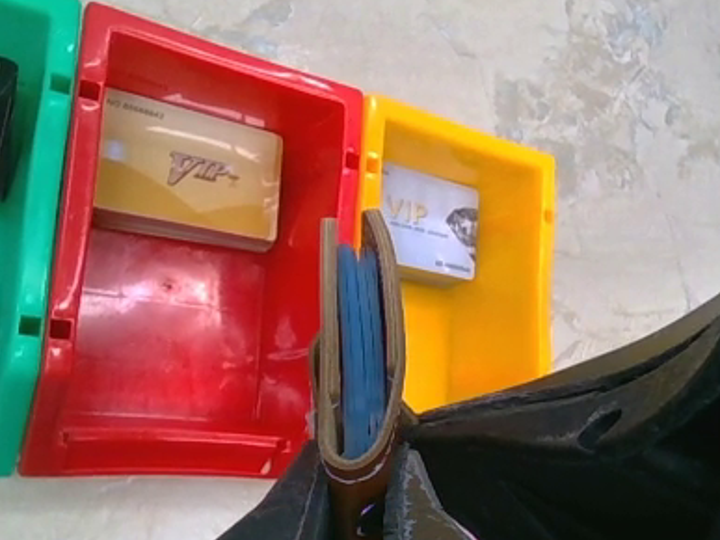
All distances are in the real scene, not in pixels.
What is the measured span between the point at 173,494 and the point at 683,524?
0.932 feet

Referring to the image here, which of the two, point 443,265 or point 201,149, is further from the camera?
point 443,265

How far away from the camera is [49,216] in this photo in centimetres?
26.2

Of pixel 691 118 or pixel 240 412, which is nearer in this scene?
pixel 240 412

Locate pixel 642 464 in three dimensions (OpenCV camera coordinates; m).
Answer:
(0.042, 0.029, 0.103)

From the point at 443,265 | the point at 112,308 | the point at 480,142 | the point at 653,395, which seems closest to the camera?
the point at 653,395

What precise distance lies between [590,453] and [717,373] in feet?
0.112

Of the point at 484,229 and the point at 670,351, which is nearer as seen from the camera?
the point at 670,351

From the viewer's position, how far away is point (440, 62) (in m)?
0.466

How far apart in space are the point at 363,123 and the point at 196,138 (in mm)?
78

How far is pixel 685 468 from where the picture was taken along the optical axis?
100 millimetres

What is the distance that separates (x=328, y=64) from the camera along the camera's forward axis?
16.70 inches

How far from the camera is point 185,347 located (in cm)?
35.7

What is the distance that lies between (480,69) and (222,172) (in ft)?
0.699

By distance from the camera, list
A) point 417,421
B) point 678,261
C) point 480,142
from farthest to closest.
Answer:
1. point 678,261
2. point 480,142
3. point 417,421

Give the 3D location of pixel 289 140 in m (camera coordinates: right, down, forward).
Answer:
(-0.034, -0.063, 0.369)

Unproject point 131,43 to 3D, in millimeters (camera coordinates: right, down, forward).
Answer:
(-87, -86, 291)

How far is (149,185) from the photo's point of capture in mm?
331

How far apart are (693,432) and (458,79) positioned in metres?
0.403

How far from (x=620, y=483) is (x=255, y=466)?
23.7 centimetres

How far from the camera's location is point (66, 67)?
274 millimetres

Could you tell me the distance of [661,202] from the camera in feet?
1.828

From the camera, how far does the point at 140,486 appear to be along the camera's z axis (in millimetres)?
338
